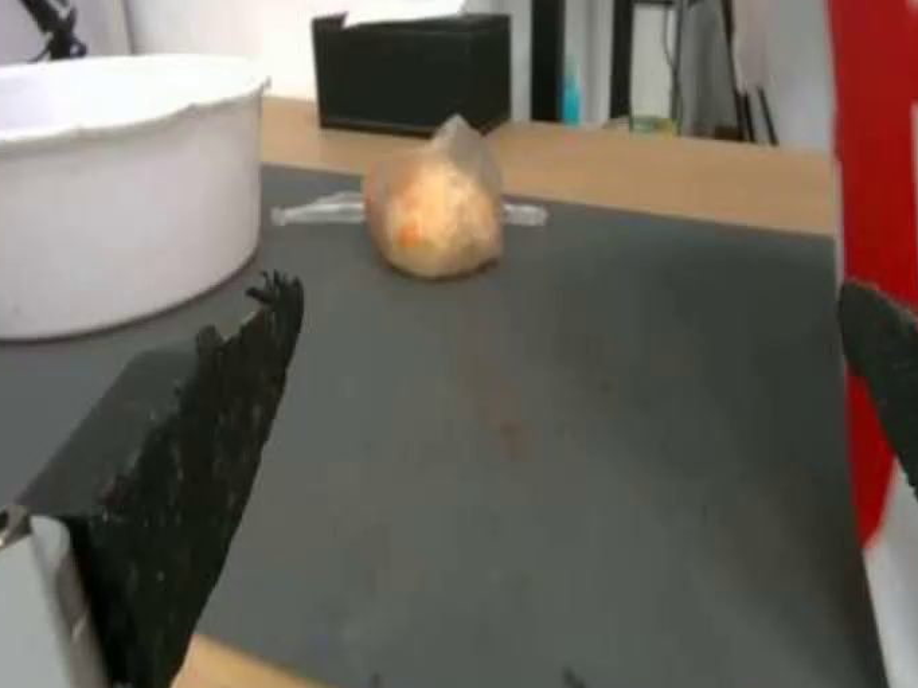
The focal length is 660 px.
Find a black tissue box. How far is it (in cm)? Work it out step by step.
Location: (389, 77)
Opposite edges: (316, 75), (510, 74)
Apparent span = √((510 − 316)² + (75 − 74)²) = 194 px
Physical span ≈ 22.5 cm
Depth = focal length × physical span ÷ apparent span = 660 × 22.5 ÷ 194 = 76.5 cm
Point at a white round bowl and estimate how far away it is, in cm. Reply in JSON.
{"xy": [62, 198], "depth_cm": 34.0}
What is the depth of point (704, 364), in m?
0.358
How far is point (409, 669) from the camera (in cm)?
21.7
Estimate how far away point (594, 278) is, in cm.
44.4
